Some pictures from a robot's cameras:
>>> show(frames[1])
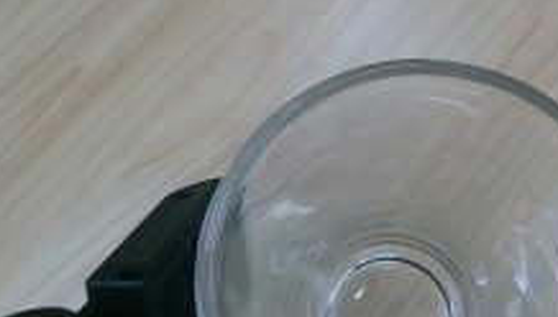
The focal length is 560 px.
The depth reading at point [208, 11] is twenty-nine centimetres.
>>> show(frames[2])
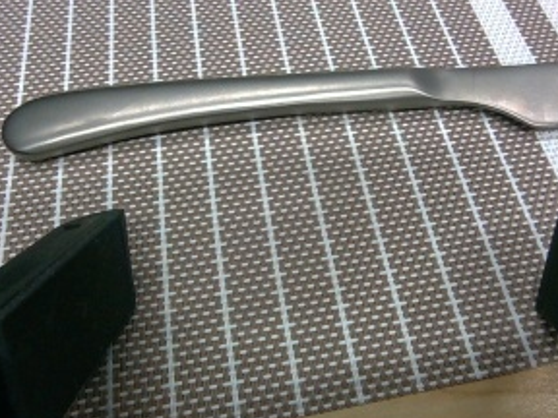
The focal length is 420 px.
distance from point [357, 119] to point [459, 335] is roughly six centimetres
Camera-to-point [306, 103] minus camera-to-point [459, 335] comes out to two centimetres.
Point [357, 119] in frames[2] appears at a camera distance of twelve centimetres.
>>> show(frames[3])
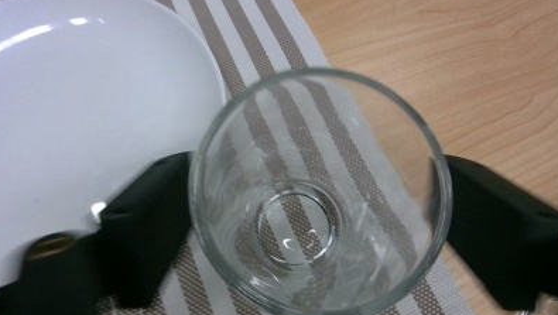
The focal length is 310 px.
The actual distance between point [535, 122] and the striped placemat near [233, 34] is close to twenty-two centimetres.
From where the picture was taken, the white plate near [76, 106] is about twenty centimetres away.
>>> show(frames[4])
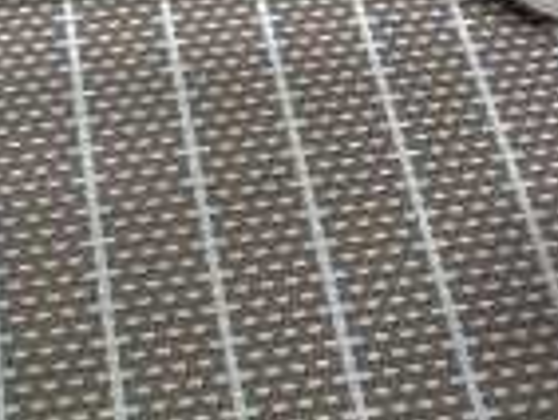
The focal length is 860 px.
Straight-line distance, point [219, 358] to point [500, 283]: three centimetres.
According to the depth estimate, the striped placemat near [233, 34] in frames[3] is twenty-two centimetres from the camera.
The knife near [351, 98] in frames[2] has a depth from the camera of eleven centimetres.
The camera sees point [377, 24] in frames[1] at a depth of twenty-seven centimetres.
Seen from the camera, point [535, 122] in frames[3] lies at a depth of twenty centimetres.
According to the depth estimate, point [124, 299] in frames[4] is ten centimetres from the camera.
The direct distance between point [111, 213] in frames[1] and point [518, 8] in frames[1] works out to twenty-two centimetres.
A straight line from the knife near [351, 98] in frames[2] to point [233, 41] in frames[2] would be four centimetres long.
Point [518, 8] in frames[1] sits twenty-six centimetres from the camera.
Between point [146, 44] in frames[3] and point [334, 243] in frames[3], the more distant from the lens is point [146, 44] in frames[3].
